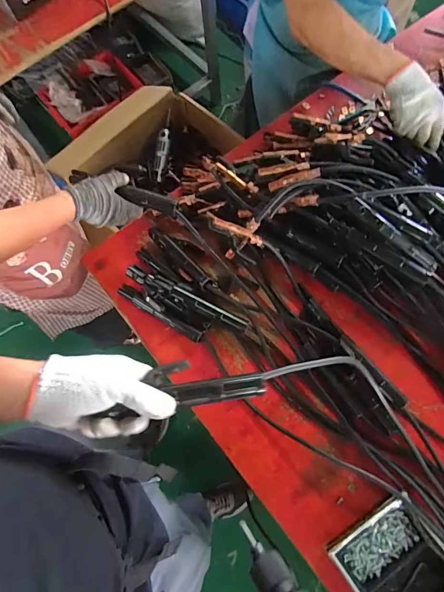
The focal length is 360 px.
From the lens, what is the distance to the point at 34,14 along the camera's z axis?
1.105 meters

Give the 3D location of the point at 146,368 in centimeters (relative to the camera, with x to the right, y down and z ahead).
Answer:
(-9.1, 9.2, 43.9)

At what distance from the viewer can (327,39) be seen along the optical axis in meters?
0.762

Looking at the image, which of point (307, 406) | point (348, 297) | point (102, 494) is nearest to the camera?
point (102, 494)

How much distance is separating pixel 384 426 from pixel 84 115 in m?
1.859

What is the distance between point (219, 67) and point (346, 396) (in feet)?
7.055

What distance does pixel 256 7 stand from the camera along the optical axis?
1.010 m

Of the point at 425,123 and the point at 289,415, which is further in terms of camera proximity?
the point at 425,123

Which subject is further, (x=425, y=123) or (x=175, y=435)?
(x=175, y=435)

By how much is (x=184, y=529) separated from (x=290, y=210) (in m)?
0.603

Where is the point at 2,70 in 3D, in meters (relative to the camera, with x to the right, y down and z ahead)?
(-0.580, -0.588, 1.046)

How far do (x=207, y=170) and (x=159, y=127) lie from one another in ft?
1.415

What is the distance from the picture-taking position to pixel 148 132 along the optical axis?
1142mm

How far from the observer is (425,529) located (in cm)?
53.5

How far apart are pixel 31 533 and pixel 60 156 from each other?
1094 millimetres

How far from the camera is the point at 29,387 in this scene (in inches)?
14.03

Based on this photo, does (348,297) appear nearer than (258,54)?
Yes

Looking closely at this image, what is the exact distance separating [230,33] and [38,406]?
2421 mm

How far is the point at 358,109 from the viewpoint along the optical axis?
0.883m

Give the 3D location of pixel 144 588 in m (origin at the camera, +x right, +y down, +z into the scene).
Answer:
(-0.089, 0.339, 0.390)

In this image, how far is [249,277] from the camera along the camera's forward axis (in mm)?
749

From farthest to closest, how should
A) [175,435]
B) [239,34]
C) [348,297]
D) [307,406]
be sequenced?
[239,34], [175,435], [348,297], [307,406]

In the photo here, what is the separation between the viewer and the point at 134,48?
2.058 m
